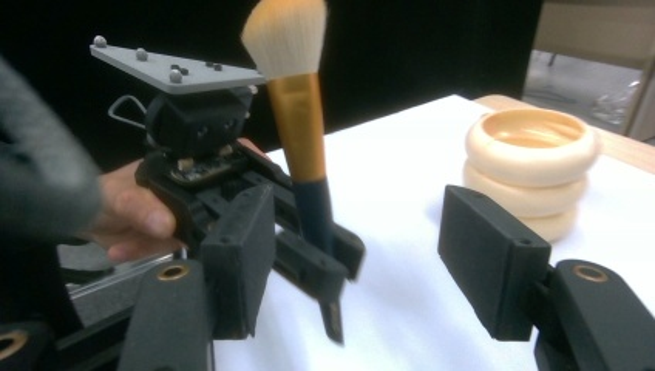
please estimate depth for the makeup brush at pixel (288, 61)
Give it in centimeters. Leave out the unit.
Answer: 13.2
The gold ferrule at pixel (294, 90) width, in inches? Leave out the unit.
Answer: 0.8
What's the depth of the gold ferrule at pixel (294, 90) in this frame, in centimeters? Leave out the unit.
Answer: 13.8
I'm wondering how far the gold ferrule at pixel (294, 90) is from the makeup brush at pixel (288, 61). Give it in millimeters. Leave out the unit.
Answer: 12
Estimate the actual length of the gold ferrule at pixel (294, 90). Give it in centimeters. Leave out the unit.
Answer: 4.6
